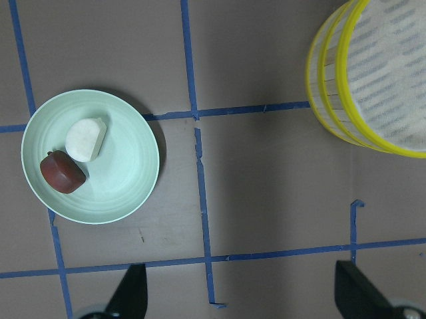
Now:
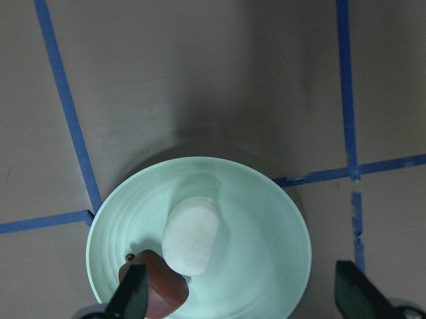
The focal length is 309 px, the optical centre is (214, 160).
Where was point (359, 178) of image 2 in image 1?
[198, 119]
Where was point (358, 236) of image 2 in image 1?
[199, 159]
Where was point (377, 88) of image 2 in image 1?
[206, 62]
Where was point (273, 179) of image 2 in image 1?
[144, 114]
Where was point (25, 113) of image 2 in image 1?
out of view
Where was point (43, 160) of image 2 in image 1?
[4, 89]
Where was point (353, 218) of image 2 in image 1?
[196, 145]
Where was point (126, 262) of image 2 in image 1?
[47, 155]
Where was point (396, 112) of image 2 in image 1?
[219, 78]
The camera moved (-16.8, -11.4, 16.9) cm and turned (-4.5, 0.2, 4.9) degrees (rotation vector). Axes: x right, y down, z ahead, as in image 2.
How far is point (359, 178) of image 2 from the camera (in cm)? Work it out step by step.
Same point in image 1: (198, 119)
Lens distortion: small
Without the rotation = (198, 119) rotated by (4.5, -0.2, -4.9) degrees = (192, 96)
Shift in x = 192 - 359 = -167 px
Pixels from centre = 192 - 214 = -22 px
Depth = (focal length · move right - pixels from centre · move ahead) / shift = (309 · (-16.8) - (-22) · 16.9) / (-167) = (-5191.2 - (-371.8)) / (-167) = -4819.4 / (-167) = 28.9 cm
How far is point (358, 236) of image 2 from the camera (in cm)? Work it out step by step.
Same point in image 1: (199, 159)
Lens distortion: small
Without the rotation = (199, 159) rotated by (4.5, -0.2, -4.9) degrees = (197, 136)
Shift in x = 197 - 358 = -161 px
Pixels from centre = 197 - 214 = -17 px
Depth = (focal length · move right - pixels from centre · move ahead) / shift = (309 · (-16.8) - (-17) · 16.9) / (-161) = (-5191.2 - (-287.3)) / (-161) = -4903.9 / (-161) = 30.5 cm
